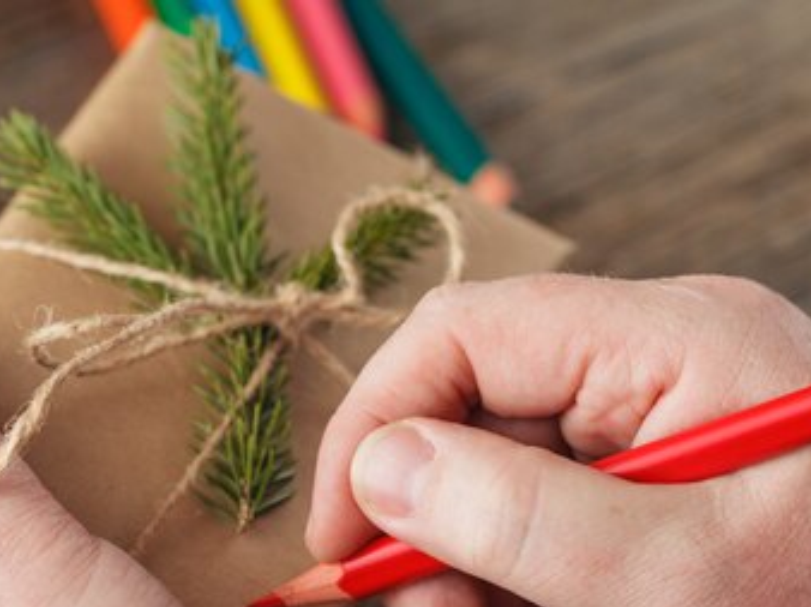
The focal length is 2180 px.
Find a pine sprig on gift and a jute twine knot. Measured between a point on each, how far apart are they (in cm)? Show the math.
Pine sprig on gift: at (236, 265), depth ≈ 49.1 cm
Jute twine knot: at (159, 337), depth ≈ 47.6 cm
Difference across the image ≈ 2.4 cm
Depth difference = 49.1 - 47.6 = 1.5 cm
Straight-line distance = √(difference across the image² + depth difference²) = √(2.4² + 1.5²) = 2.8 cm
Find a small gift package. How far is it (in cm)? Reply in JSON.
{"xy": [154, 389], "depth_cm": 48.6}
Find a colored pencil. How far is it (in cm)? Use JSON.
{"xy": [685, 459], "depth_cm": 42.0}
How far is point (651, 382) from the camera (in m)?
0.44
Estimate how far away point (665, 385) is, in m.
0.44
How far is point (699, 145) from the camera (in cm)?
63.3
